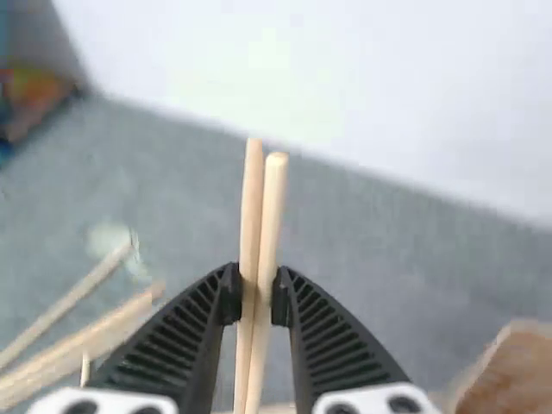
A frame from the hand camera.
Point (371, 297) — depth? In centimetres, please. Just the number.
36.1
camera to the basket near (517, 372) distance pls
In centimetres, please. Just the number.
19.0
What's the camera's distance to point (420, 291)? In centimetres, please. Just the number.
36.4
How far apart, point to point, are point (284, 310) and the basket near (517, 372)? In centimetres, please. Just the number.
14.6
